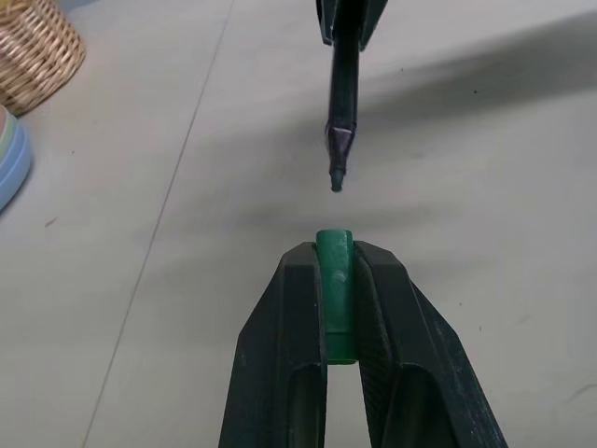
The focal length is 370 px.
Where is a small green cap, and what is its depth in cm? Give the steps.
Location: (334, 280)
Edges: (334, 229), (337, 364)
Span in pixels = sqrt((337 - 334)**2 + (364 - 229)**2) = 135 px
Physical span ~ 3.2 cm
Depth = focal length * physical span / span in pixels = 370 * 3.2 / 135 = 8.8 cm
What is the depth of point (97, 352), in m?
0.232
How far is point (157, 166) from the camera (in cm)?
32.5
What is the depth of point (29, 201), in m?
0.367
